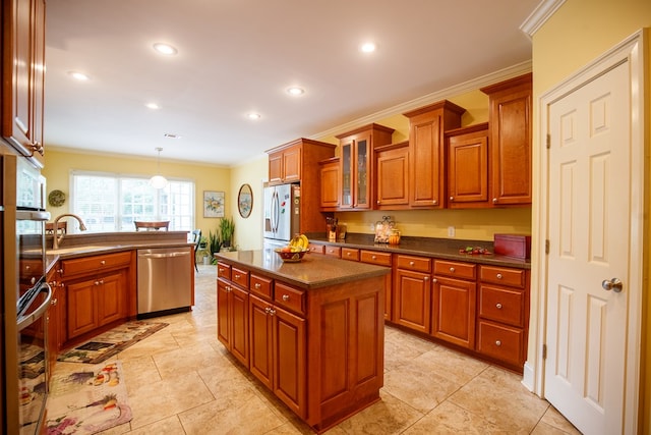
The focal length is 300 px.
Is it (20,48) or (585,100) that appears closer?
(20,48)

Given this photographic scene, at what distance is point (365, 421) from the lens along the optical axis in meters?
1.81

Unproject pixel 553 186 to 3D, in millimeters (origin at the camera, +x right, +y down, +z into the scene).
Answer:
(1509, -202, 1954)

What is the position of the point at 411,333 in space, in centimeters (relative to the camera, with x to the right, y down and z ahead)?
(92, 125, 318)

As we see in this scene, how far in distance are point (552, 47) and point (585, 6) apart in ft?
0.96

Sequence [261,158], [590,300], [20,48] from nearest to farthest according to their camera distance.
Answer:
1. [20,48]
2. [590,300]
3. [261,158]

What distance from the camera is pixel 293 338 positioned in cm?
171

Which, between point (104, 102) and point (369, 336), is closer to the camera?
point (369, 336)

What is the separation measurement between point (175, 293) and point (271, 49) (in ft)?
9.90

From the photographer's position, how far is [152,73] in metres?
2.98

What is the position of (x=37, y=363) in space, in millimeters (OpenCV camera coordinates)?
(-1266, 639, 1299)

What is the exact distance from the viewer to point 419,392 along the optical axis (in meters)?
2.11

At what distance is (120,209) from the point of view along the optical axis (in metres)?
6.61

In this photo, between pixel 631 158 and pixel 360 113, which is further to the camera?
pixel 360 113

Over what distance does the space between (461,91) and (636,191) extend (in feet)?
7.33

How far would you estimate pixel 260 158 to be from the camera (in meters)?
6.82

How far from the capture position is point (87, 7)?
2.03m

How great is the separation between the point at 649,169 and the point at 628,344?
82 centimetres

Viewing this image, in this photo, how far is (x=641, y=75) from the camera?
134cm

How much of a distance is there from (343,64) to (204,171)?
19.5 ft

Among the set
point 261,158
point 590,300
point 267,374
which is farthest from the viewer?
point 261,158

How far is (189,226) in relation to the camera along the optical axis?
7.45 metres

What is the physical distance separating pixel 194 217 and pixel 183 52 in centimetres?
555
